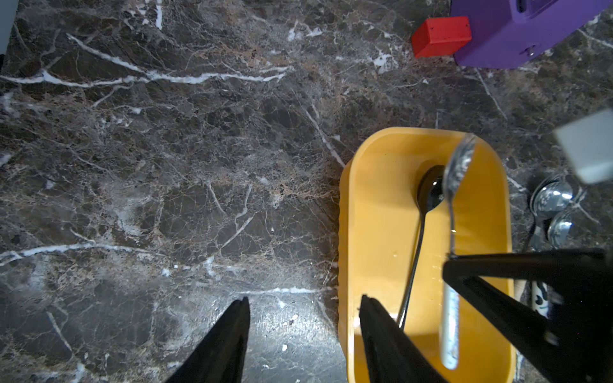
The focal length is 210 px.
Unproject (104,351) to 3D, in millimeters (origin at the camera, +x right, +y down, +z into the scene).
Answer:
(-192, 151, 209)

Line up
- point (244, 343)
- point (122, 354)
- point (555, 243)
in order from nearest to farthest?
point (244, 343)
point (122, 354)
point (555, 243)

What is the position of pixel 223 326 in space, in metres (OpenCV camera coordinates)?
(-0.027, 0.046, 0.075)

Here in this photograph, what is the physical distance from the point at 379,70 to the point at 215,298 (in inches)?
12.43

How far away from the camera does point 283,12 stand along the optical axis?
10.18 inches

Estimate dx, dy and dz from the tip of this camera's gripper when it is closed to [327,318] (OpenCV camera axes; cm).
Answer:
(2.8, 8.8, 14.5)

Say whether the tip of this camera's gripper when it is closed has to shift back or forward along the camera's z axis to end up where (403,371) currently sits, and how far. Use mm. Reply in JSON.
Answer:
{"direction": "back", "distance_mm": 37}

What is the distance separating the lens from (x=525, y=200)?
0.291 metres

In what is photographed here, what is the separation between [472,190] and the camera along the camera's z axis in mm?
237

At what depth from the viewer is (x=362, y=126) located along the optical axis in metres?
0.263

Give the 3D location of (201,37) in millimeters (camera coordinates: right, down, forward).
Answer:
(-114, -158, 243)

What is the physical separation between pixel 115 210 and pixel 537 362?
341 mm

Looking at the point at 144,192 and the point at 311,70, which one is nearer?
the point at 144,192

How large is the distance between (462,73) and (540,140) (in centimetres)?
14.5

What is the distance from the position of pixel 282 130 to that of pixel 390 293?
0.218 m

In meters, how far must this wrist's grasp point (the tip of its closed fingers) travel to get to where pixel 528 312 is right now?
0.143

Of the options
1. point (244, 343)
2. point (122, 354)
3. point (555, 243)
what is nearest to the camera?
point (244, 343)

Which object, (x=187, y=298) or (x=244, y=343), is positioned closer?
(x=244, y=343)

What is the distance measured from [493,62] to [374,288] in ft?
1.042

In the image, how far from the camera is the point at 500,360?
0.203 m

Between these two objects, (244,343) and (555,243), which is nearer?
(244,343)

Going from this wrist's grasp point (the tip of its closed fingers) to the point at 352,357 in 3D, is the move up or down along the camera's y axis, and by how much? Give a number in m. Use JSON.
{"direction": "down", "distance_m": 0.083}

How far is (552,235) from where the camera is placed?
28.8 cm

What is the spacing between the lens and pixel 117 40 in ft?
0.755

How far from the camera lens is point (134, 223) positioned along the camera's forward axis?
221mm

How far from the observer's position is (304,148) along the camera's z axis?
25.1cm

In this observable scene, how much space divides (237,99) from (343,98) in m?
0.125
